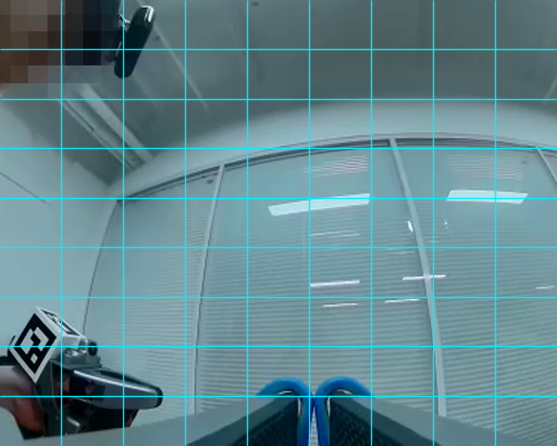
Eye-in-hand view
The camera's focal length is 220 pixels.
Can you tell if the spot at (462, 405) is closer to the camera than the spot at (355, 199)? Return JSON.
{"answer": true}
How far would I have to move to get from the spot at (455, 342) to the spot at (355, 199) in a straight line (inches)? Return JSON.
{"answer_in": 32.5}
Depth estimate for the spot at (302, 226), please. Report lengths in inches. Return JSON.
{"answer_in": 45.1}
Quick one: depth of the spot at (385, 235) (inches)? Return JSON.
{"answer_in": 38.8}
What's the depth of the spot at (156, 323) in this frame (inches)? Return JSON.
{"answer_in": 43.8}
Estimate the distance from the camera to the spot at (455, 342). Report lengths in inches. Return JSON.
{"answer_in": 25.0}
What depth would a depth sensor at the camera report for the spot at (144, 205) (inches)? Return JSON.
{"answer_in": 65.7}
